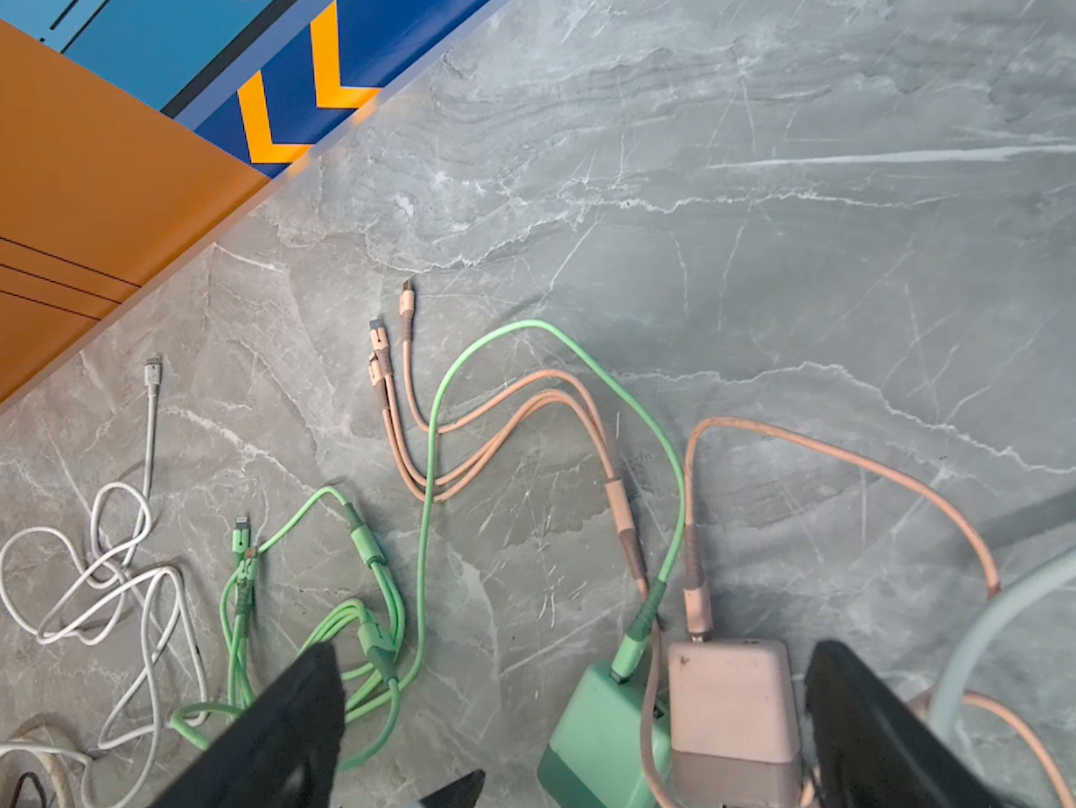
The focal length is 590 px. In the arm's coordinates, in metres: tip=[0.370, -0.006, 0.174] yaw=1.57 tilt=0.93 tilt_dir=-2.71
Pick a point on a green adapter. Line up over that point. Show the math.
Green adapter: pixel (590, 772)
Spot straight below the gripper: (774, 605)
Offset right in the picture ≈ -0.069 m
Offset up in the picture ≈ -0.054 m
Picture right, in the arm's axes = (cos(yaw), sin(yaw)) = (cos(1.57), sin(1.57)) = (0.001, 1.000)
Picture up, in the arm's axes = (-sin(yaw), cos(yaw)) = (-1.000, 0.001)
Move = offset right × picture right + offset up × picture up = -0.069 × (0.001, 1.000) + (-0.054) × (-1.000, 0.001) = (0.054, -0.069) m
Goal = tip + move = (0.370, -0.006) + (0.054, -0.069) = (0.424, -0.075) m
Distance to move = √(0.054² + (-0.069)²) = 0.088 m
Already lined up (within 0.02 m)? 0.088 ≥ 0.02, so no
